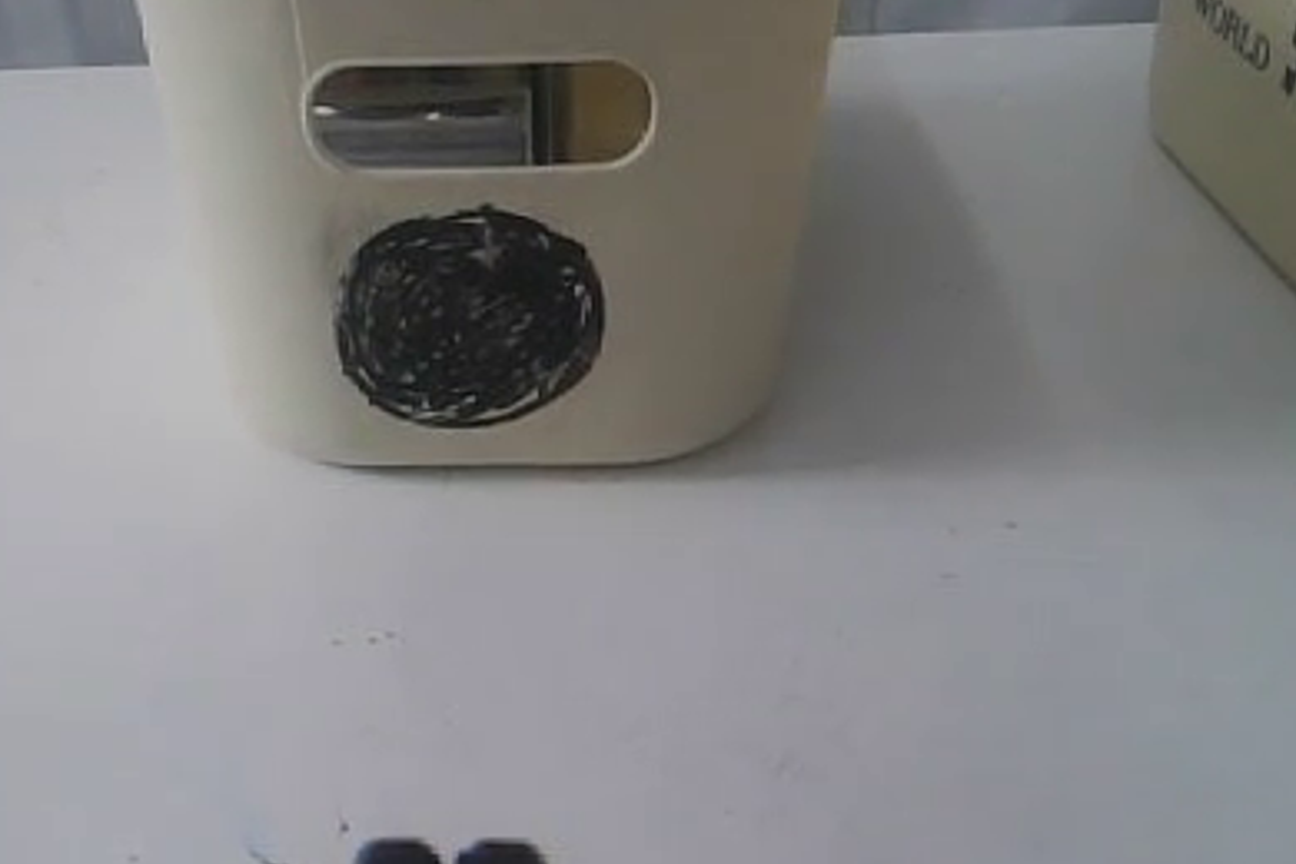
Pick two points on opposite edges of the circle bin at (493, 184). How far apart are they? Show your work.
Actual span: about 15.5 cm
Edge pixels: (171, 134), (815, 134)
Span in pixels = 815 - 171 = 644 px
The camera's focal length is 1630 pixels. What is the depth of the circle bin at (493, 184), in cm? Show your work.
Distance from the camera = focal length * actual span / span in pixels = 1630 * 15.5 / 644 = 39.2 cm
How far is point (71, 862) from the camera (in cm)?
33.2
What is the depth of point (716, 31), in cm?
35.7
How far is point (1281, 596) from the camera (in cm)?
38.7
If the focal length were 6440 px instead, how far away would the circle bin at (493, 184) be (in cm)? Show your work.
Distance from the camera = focal length * actual span / span in pixels = 6440 * 15.5 / 644 = 155.0 cm
